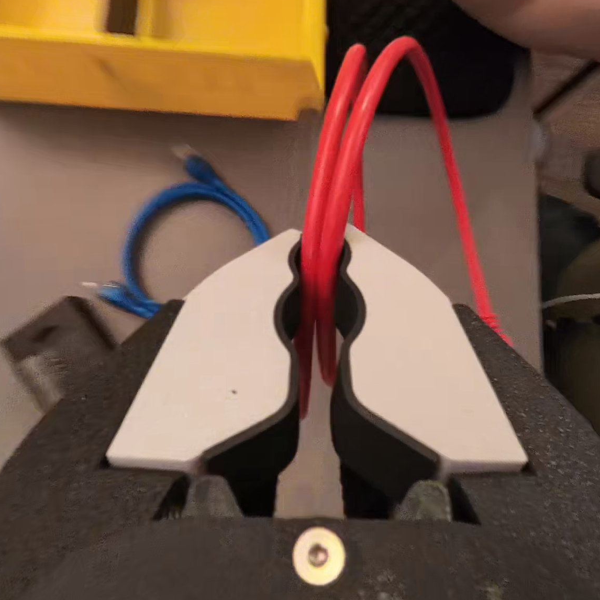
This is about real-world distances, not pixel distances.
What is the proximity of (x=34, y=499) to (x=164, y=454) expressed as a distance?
0.017 metres

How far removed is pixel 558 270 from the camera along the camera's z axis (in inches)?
20.09

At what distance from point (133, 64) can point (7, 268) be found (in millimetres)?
180

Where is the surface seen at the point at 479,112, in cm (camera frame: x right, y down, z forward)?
(16.4, -17.3, 35.5)

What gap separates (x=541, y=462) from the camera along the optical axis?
0.213ft

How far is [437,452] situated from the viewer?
0.217 feet

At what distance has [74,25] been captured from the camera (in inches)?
13.50

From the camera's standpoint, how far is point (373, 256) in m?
0.110

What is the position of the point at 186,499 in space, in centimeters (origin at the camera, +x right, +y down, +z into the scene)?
(-1.6, 2.8, 6.5)

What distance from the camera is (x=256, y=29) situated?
0.353 m

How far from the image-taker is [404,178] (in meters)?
0.356

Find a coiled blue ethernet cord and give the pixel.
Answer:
(191, 220)

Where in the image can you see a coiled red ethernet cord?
[333, 187]

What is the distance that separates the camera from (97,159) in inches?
13.35
